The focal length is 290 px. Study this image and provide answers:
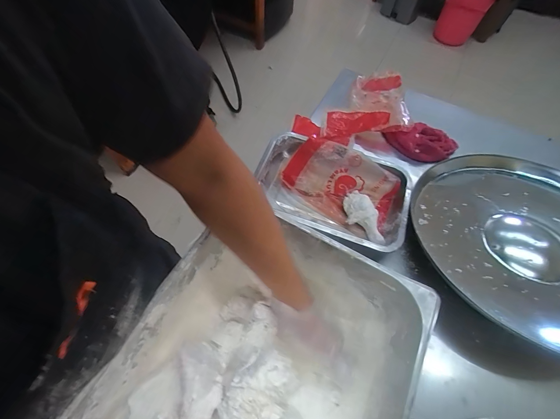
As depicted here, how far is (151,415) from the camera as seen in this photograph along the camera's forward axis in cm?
34.5

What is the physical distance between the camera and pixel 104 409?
1.115 ft

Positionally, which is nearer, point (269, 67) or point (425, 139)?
point (425, 139)

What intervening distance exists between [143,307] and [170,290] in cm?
3.9

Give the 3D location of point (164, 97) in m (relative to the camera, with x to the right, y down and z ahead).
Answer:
(-0.087, -0.085, 0.216)

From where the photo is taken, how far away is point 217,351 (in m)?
0.403

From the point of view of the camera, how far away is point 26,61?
5.57 inches

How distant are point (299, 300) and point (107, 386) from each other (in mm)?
239

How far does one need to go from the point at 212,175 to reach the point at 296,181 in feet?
1.072

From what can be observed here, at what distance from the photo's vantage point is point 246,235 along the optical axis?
1.131 feet

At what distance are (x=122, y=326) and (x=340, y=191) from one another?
1.524ft

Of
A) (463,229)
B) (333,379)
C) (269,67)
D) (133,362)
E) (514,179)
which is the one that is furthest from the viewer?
(269,67)

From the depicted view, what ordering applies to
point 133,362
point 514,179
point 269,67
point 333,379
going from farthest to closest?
1. point 269,67
2. point 514,179
3. point 333,379
4. point 133,362

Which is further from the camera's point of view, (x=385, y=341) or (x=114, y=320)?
(x=385, y=341)

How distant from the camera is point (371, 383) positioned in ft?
1.289

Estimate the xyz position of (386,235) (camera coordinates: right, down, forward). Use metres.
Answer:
(0.209, 0.050, 0.562)

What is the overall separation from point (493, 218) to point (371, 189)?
10.13 inches

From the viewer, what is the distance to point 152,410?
0.348 m

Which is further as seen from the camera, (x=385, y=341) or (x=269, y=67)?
(x=269, y=67)

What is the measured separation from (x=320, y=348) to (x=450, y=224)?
37.5cm

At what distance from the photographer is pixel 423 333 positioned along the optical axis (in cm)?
35.1

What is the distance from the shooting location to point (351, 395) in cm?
39.7

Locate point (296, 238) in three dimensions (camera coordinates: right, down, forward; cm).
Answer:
(2.5, 4.4, 44.1)
